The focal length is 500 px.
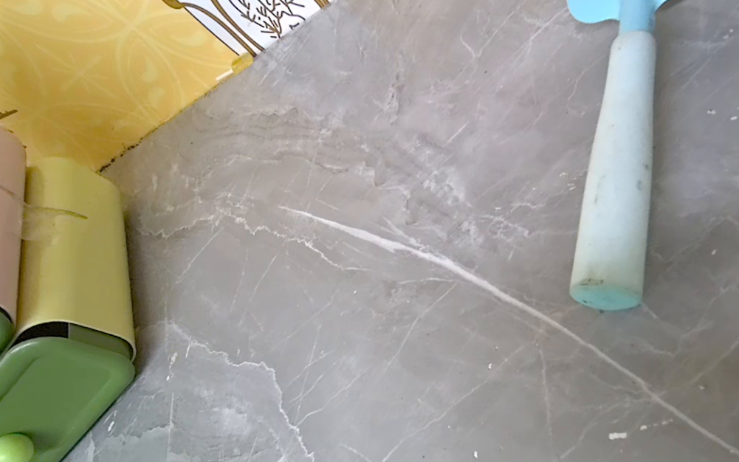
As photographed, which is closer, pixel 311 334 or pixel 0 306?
pixel 311 334

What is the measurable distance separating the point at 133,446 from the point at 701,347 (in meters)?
0.356

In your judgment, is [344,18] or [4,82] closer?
[344,18]

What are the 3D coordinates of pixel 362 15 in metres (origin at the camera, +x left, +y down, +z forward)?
(0.000, -0.146, 0.401)

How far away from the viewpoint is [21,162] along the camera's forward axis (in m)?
0.459

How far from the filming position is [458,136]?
28.0 centimetres

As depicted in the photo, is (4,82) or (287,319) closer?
(287,319)

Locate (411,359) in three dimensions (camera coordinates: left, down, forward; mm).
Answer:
(-22, 59, 235)

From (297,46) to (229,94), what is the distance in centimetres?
8.5

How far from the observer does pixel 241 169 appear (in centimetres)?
42.2

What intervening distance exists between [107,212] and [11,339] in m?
0.155

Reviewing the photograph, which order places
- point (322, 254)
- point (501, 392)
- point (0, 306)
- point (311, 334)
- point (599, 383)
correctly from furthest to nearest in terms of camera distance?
1. point (0, 306)
2. point (322, 254)
3. point (311, 334)
4. point (501, 392)
5. point (599, 383)

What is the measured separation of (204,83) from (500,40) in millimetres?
370

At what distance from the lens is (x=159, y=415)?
1.155 feet

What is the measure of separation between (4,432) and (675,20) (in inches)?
18.31

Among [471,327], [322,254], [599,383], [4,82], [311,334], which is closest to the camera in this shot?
[599,383]

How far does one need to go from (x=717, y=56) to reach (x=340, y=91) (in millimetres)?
240

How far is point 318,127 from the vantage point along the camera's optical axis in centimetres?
37.5

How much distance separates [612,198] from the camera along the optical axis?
0.576ft

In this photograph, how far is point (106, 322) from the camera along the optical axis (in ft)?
1.267

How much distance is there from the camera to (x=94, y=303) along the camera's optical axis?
0.389m

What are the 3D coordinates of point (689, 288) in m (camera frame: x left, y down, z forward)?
(-0.118, 0.019, 0.166)

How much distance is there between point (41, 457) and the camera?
38.9 centimetres
